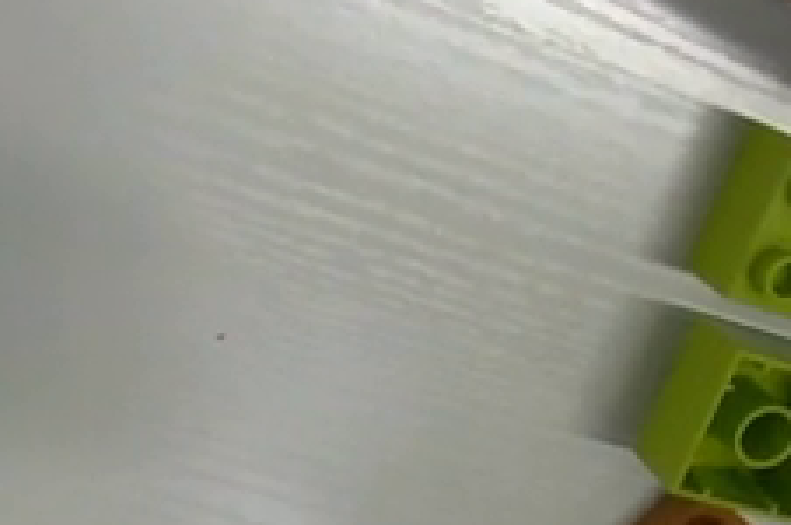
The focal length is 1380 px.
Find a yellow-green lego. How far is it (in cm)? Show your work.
Position in the image: (761, 425)
Edges: (743, 509), (790, 344)
Size in pixels = √((790 − 743)² + (509 − 344)²) = 172 px
True size ≈ 3.5 cm
Depth = focal length × true size / size in pixels = 1380 × 3.5 / 172 = 28.1 cm
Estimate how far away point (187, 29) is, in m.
0.240
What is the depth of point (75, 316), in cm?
25.8
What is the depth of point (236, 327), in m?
0.264
